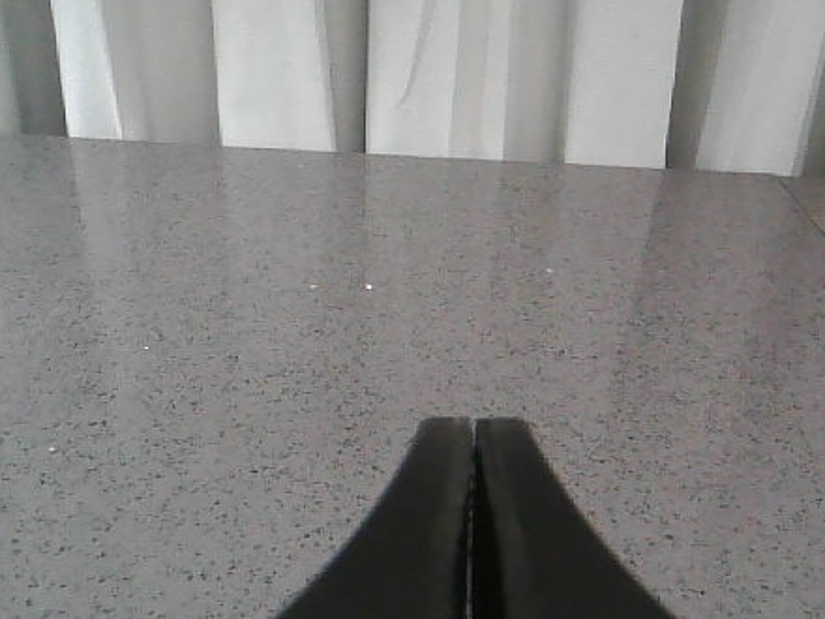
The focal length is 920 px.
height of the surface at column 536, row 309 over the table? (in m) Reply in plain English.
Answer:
Relative to the table, the height of the surface at column 536, row 309 is 0.000 m.
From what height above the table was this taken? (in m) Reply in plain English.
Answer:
The camera is 0.311 m above the table.
